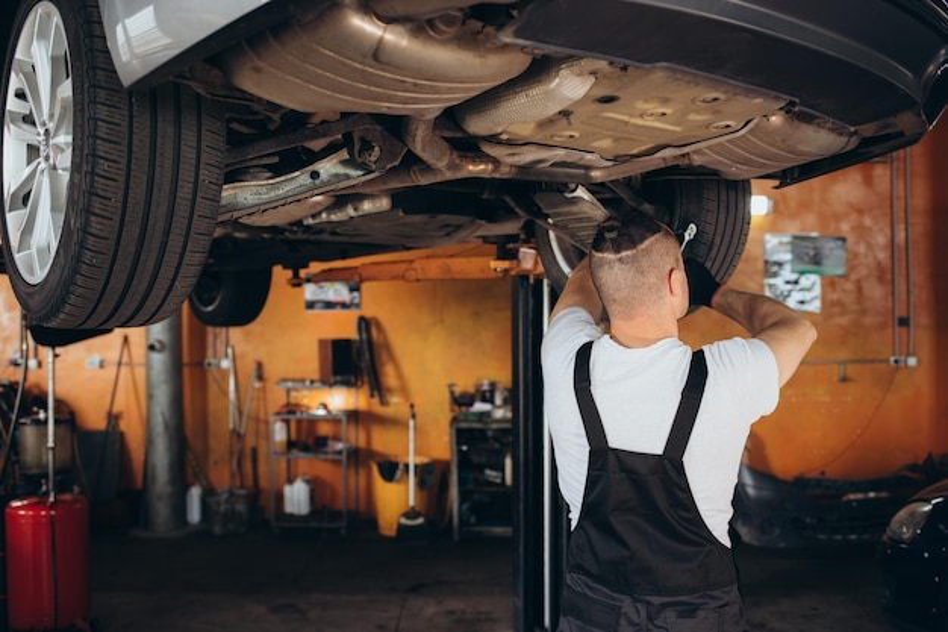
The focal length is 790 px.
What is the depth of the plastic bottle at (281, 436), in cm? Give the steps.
Opposite edges: (281, 419), (281, 453)
Actual size ≈ 28.4 cm
Apparent size = 453 - 419 = 34 px
Depth = focal length · actual size / apparent size = 790 · 28.4 / 34 = 659.9 cm
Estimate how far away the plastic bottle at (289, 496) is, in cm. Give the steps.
Opposite edges: (288, 483), (289, 514)
Actual size ≈ 25.6 cm
Apparent size = √((289 - 288)² + (514 - 483)²) = 31 px
Depth = focal length · actual size / apparent size = 790 · 25.6 / 31 = 652.4 cm
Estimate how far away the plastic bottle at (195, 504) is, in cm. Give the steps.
Opposite edges: (194, 483), (194, 526)
Actual size ≈ 35.1 cm
Apparent size = 526 - 483 = 43 px
Depth = focal length · actual size / apparent size = 790 · 35.1 / 43 = 644.9 cm
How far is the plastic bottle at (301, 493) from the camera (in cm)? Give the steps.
Opposite edges: (301, 476), (303, 516)
Actual size ≈ 32.0 cm
Apparent size = √((303 - 301)² + (516 - 476)²) = 40 px
Depth = focal length · actual size / apparent size = 790 · 32.0 / 40 = 632.0 cm
